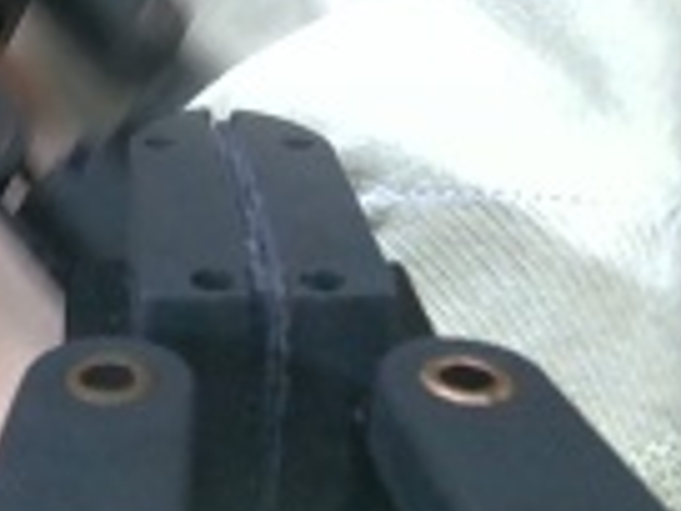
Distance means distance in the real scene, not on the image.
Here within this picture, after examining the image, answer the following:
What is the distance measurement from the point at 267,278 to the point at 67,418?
22mm

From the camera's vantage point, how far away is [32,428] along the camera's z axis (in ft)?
0.205

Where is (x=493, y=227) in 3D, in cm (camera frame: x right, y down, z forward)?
(1.5, -0.3, 11.9)

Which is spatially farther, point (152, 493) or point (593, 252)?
point (593, 252)

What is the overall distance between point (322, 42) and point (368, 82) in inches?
0.53

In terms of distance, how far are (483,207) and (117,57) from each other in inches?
2.73

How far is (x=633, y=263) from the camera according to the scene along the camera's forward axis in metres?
0.114

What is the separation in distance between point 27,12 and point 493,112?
0.281 feet

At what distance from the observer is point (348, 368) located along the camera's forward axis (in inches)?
3.15

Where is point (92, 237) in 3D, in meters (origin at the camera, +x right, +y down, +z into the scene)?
(-0.031, -0.002, 0.136)

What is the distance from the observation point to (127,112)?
17.5cm

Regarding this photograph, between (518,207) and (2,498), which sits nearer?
(2,498)

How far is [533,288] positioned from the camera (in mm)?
112

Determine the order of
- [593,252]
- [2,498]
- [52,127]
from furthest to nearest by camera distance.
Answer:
[52,127] → [593,252] → [2,498]

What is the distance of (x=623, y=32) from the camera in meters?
0.141

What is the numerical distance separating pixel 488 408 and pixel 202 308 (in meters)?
0.020

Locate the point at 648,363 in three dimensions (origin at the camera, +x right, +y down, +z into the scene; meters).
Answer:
(0.027, 0.009, 0.107)

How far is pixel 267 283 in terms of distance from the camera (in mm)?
80

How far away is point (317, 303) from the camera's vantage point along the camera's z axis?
7.8 centimetres

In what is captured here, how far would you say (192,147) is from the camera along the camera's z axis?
0.103 meters

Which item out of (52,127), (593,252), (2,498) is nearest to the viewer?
(2,498)

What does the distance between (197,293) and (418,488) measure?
0.021 meters
